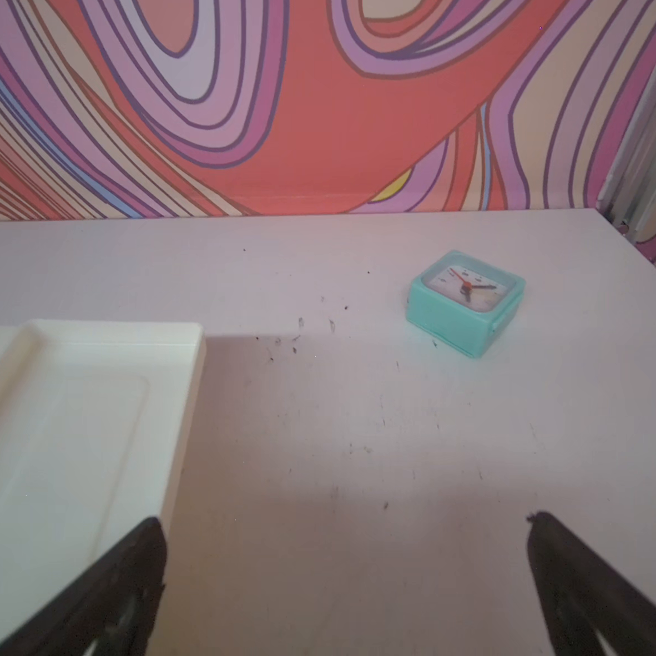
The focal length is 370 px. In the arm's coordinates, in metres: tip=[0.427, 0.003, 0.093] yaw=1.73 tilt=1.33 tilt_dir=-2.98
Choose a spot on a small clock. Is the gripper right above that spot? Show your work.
Small clock: pixel (467, 298)
Spot straight below the gripper: (351, 630)
Offset right in the image ≈ 0.076 m
Offset up in the image ≈ 0.166 m
Image right, in the arm's axes = (cos(yaw), sin(yaw)) = (cos(1.73), sin(1.73)) = (-0.159, 0.987)
Image up, in the arm's axes = (-sin(yaw), cos(yaw)) = (-0.987, -0.159)
Move = offset right * image right + offset up * image up = 0.076 * (-0.159, 0.987) + 0.166 * (-0.987, -0.159) = (-0.176, 0.049) m
Goal = tip + move = (0.427, 0.003) + (-0.176, 0.049) = (0.251, 0.052) m
Distance to move = sqrt((-0.176)^2 + 0.049^2) = 0.183 m
Lined up (within 0.02 m)? 0.183 >= 0.02, so no
